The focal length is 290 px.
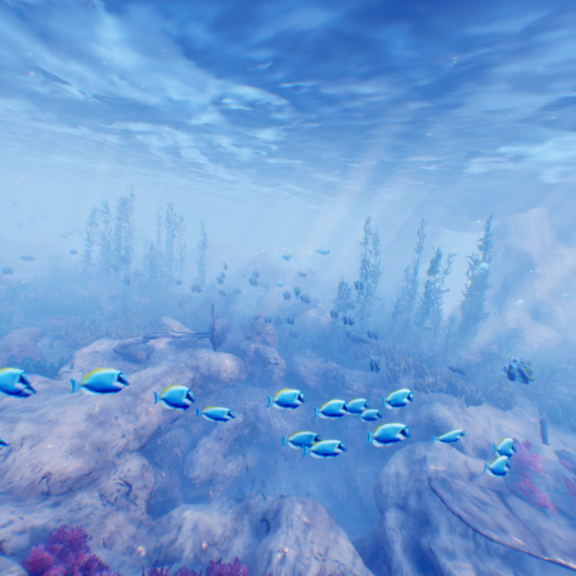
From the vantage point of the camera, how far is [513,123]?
1338 cm

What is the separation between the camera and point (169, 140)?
71.4ft

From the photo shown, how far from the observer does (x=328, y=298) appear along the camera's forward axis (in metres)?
29.7

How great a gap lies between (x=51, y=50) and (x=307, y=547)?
1917cm

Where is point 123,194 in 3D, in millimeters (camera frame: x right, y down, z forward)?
(-37106, -21044, 65062)

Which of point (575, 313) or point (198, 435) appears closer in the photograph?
point (198, 435)

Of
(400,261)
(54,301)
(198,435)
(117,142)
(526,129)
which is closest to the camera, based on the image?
(198,435)

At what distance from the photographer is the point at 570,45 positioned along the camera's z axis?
27.7 ft

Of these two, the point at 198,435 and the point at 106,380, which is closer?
the point at 106,380

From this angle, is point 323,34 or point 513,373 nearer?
point 513,373

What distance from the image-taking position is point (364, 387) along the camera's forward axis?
13.7m

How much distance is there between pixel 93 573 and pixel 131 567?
142cm

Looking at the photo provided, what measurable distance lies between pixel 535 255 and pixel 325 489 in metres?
19.8

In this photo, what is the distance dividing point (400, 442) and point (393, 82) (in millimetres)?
14167

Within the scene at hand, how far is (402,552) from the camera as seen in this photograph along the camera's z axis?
695cm

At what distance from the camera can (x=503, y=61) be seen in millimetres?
9414

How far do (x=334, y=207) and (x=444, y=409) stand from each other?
40646mm

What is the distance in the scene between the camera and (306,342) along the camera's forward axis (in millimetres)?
17422

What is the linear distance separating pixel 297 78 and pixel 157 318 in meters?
14.9

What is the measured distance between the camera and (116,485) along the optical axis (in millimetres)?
7250

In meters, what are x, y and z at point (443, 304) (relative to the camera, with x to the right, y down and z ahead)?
(22.15, 2.38, 41.09)

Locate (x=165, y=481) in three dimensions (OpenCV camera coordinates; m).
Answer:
(-4.32, 6.79, 10.13)

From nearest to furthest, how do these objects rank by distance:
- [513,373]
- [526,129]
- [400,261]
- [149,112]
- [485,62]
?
[513,373]
[485,62]
[526,129]
[149,112]
[400,261]
